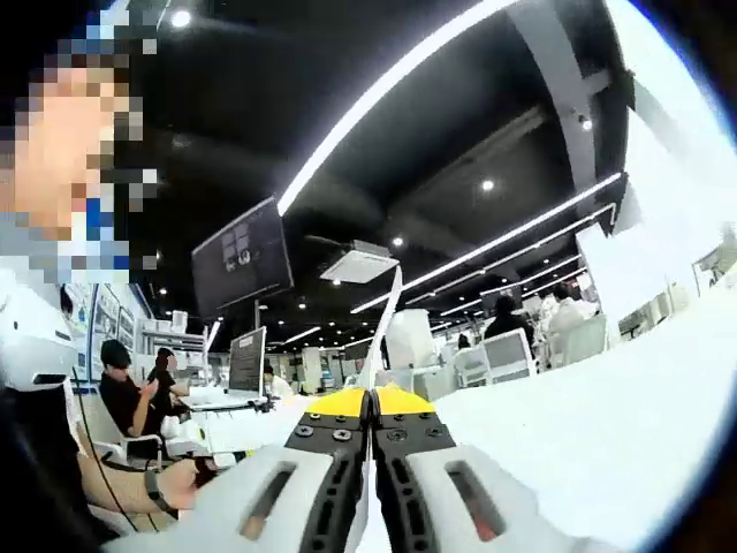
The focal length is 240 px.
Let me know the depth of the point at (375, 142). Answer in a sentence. The estimated depth of the point at (375, 142) from the camera is 217.4 centimeters.
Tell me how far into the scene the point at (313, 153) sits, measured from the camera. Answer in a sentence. The point at (313, 153) sits 174.5 centimeters from the camera.
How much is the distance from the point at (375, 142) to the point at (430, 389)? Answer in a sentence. Going straight from the point at (375, 142) to the point at (430, 389) covers 335.0 centimeters.
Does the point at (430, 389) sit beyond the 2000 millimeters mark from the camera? Yes
